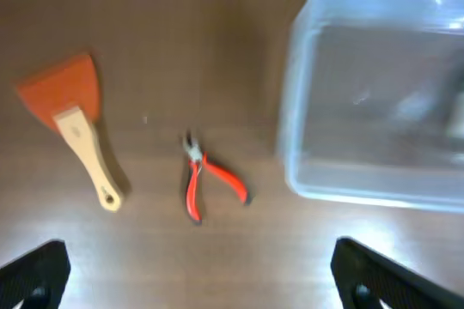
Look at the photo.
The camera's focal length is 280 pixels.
How far across, left or right, is the orange scraper at [59, 93] from the jaws?
1: 6.6 inches left
2: 6.6 inches right
-> 1
how far forward along the tool axis is the orange scraper at [59, 93] relative to the finger tips
1: 19.3 inches
2: 5.1 inches
3: 10.0 inches
-> 3
